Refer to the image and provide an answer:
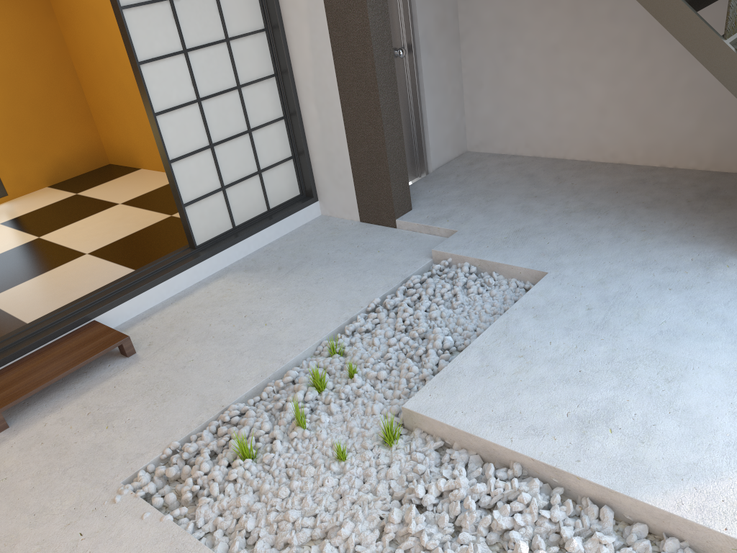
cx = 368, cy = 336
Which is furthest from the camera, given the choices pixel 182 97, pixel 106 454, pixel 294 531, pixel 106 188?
pixel 106 188

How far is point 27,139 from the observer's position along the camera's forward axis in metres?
5.47

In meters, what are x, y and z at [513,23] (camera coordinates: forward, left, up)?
(4.25, -0.97, 2.10)

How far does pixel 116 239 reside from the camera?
425 centimetres

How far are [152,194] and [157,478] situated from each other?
3.21 m

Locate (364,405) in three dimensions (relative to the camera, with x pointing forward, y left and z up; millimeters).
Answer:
(2596, 16, -282)

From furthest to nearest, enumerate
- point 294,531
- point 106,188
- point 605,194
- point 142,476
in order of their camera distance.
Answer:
point 106,188 → point 605,194 → point 142,476 → point 294,531

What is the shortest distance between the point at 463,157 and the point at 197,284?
2.31 meters

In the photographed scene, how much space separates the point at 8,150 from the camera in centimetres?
538

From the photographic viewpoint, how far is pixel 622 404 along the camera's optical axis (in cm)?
224

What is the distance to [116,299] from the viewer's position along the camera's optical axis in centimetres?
343

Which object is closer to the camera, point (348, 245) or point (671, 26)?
point (671, 26)

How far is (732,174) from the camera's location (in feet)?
12.5

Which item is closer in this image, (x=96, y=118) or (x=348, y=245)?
(x=348, y=245)

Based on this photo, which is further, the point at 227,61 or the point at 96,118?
the point at 96,118

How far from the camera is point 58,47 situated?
216 inches

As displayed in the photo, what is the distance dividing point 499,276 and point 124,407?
194 centimetres

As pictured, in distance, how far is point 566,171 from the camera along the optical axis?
14.0ft

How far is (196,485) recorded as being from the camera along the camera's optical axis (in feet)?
7.48

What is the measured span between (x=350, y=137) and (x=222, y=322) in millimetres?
1446

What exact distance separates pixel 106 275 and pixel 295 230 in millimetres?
1228

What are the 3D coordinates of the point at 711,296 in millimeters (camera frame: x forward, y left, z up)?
(2735, -1476, 173)

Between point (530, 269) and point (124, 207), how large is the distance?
3199mm
